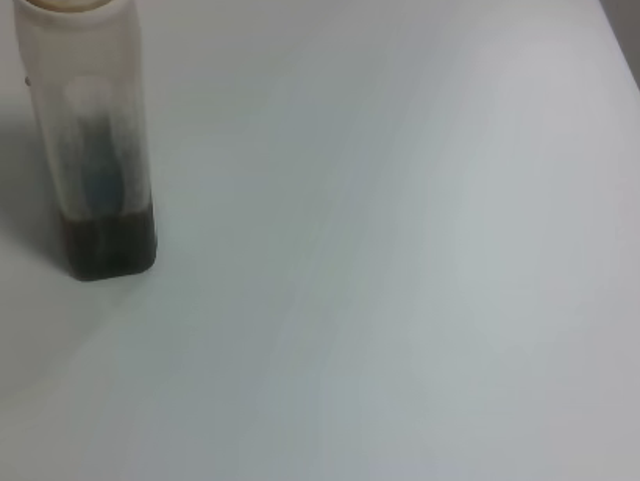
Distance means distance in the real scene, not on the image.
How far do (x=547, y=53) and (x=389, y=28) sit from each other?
3.44 inches

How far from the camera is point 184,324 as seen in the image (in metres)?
0.396

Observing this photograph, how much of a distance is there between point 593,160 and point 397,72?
11.0 cm

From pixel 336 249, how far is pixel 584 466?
0.138m

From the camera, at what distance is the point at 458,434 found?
381 millimetres

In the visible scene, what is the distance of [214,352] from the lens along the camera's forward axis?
1.278ft

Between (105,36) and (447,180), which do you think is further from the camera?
(447,180)

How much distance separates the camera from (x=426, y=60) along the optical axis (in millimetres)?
519

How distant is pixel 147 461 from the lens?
356 mm

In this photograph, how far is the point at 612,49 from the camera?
54.0 cm

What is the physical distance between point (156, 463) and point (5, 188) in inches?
6.05

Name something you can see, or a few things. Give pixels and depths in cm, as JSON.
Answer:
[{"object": "white table", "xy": [426, 269], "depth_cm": 43.1}, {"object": "bottle", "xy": [81, 96], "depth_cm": 32.1}, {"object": "drink", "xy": [106, 242], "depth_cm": 38.5}]

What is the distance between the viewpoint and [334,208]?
447 mm

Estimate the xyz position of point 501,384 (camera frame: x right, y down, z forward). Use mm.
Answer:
(75, 60, 398)

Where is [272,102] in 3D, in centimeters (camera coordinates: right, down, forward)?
(-2.4, -7.0, 48.5)

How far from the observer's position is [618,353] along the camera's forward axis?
41.5cm
